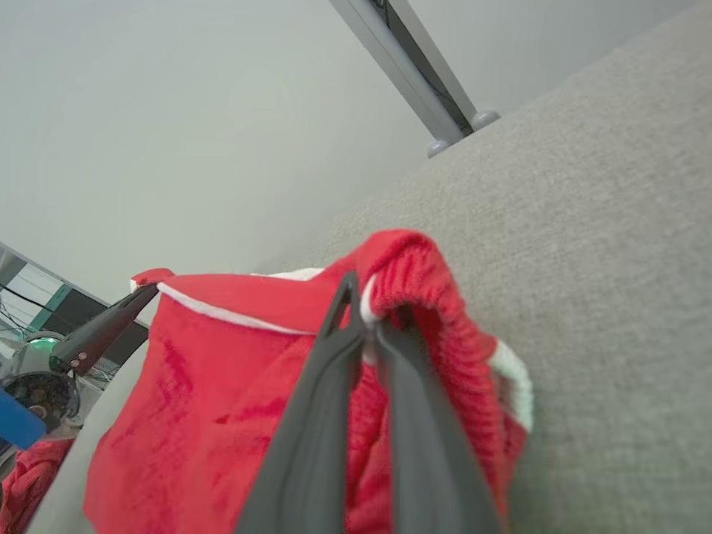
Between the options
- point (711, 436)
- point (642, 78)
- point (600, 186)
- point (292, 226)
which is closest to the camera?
point (711, 436)

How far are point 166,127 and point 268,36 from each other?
24.1 centimetres

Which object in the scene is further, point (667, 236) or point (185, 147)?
point (185, 147)

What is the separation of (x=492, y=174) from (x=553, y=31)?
0.37 meters

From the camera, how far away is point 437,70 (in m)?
0.48

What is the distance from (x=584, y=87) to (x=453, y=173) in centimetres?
8.3

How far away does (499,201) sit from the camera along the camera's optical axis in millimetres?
170

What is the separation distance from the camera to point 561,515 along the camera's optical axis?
0.08 meters

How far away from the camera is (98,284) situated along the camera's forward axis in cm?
94.6

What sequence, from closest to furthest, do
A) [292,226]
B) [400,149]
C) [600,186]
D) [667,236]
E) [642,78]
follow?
[667,236]
[600,186]
[642,78]
[400,149]
[292,226]

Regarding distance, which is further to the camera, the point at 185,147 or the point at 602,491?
the point at 185,147

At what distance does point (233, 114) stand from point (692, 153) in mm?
586

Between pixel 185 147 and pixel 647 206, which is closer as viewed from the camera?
pixel 647 206

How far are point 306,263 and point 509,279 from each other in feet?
0.61

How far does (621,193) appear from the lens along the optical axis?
12.4 cm

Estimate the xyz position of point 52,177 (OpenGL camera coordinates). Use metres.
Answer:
(-0.590, 0.174, -0.716)

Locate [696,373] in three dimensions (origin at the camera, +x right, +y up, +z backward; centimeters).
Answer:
(8.0, -2.5, -7.9)

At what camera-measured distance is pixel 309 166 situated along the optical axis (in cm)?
61.6

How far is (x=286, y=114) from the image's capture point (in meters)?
0.56

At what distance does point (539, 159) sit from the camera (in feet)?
0.56

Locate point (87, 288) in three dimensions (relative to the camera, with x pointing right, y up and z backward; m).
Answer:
(-0.686, -0.054, -0.949)

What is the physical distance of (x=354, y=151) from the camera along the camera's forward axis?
1.920 ft

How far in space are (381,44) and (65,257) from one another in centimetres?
87.4
